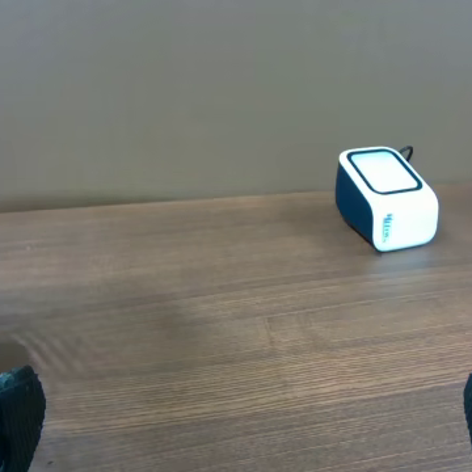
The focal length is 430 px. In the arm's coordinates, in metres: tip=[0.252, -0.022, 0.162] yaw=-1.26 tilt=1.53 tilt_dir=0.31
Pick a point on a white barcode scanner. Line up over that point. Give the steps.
White barcode scanner: at (388, 205)
Spot straight below the gripper: below the picture
Gap right in the picture ≈ 0.145 m
Gap up in the picture ≈ 0.366 m
Picture right, in the arm's axes = (cos(yaw), sin(yaw)) = (cos(-1.26), sin(-1.26)) = (0.306, -0.952)
Picture up, in the arm's axes = (-sin(yaw), cos(yaw)) = (0.952, 0.306)
Move = gap right × picture right + gap up × picture up = 0.145 × (0.306, -0.952) + 0.366 × (0.952, 0.306) = (0.393, -0.026) m
Target = tip + move = (0.252, -0.022) + (0.393, -0.026) = (0.645, -0.048) m
Length of the move = √(0.393² + (-0.026)²) = 0.394 m
Lined up to begin with (within 0.02 m)? 0.394 ≥ 0.02, so no
